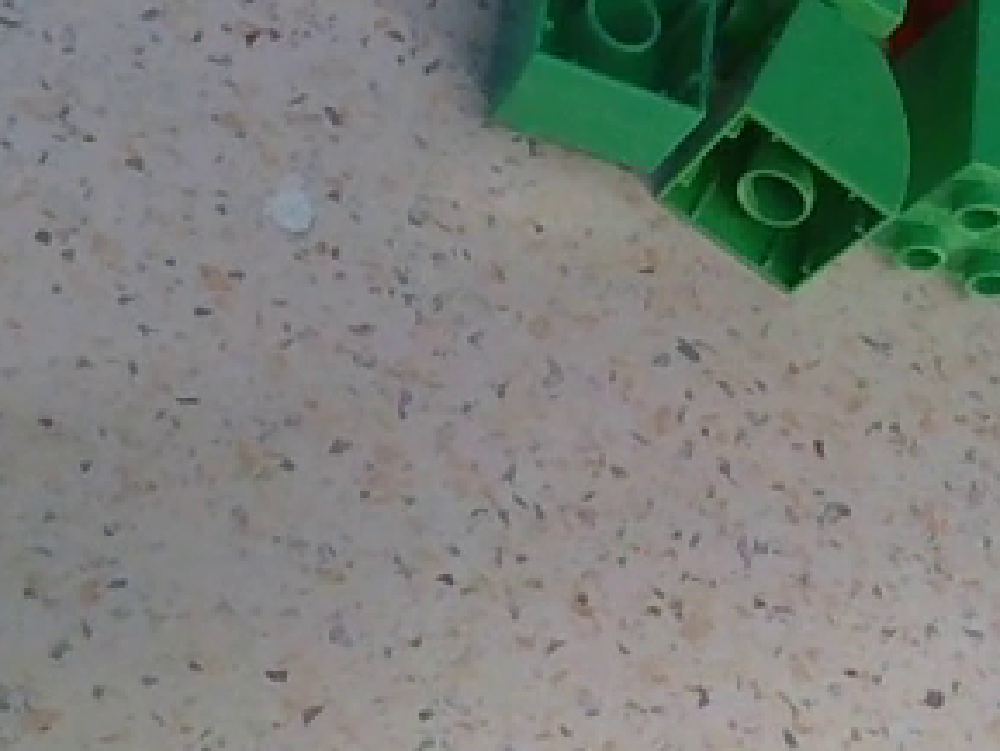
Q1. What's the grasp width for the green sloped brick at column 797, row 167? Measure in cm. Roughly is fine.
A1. 4

